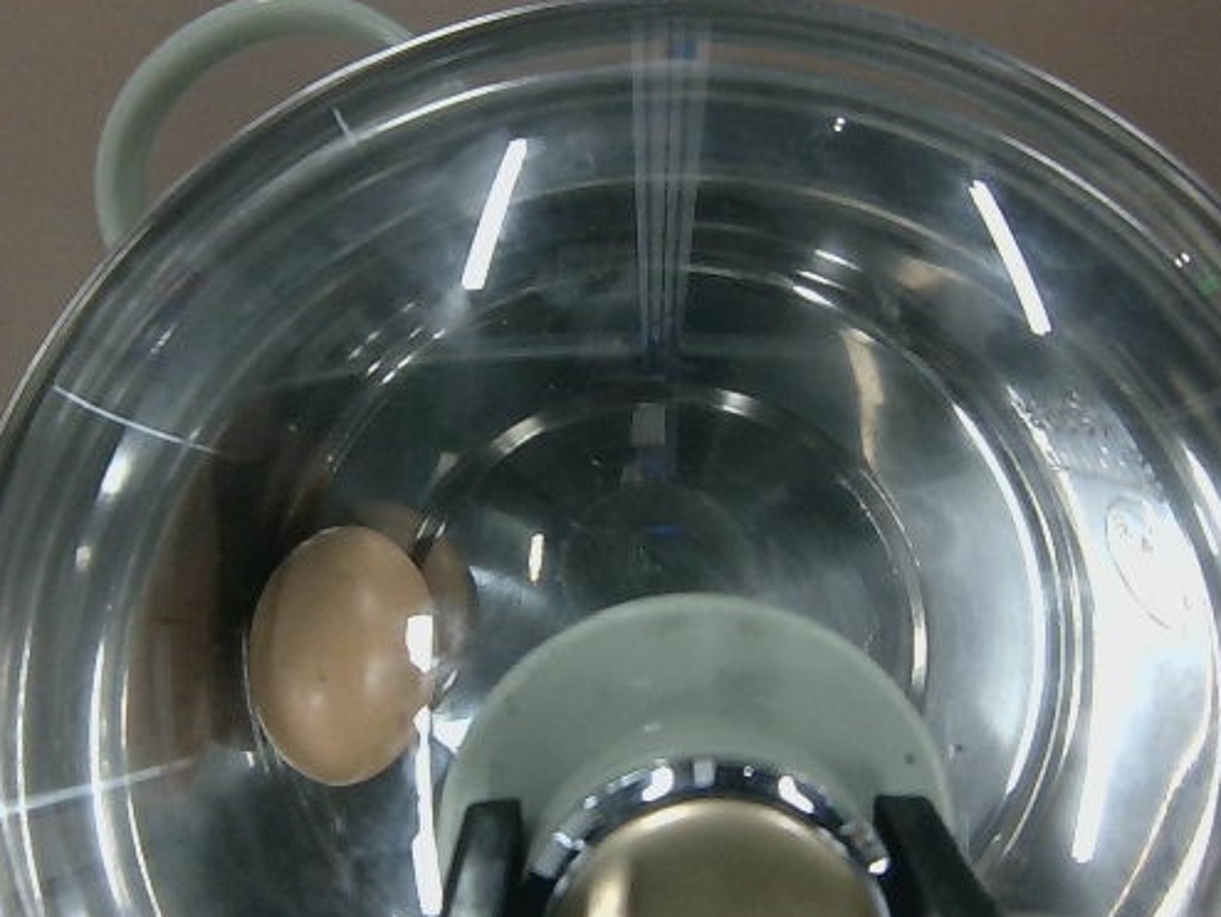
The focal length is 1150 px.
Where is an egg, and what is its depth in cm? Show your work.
Location: (344, 626)
Edges: (341, 530), (341, 784)
Size in pixels = 784 − 530 = 254 px
True size ≈ 5.7 cm
Distance from the camera = focal length × true size / size in pixels = 1150 × 5.7 / 254 = 25.8 cm
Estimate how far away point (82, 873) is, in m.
0.200
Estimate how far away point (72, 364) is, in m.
0.186
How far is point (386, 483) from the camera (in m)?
0.265
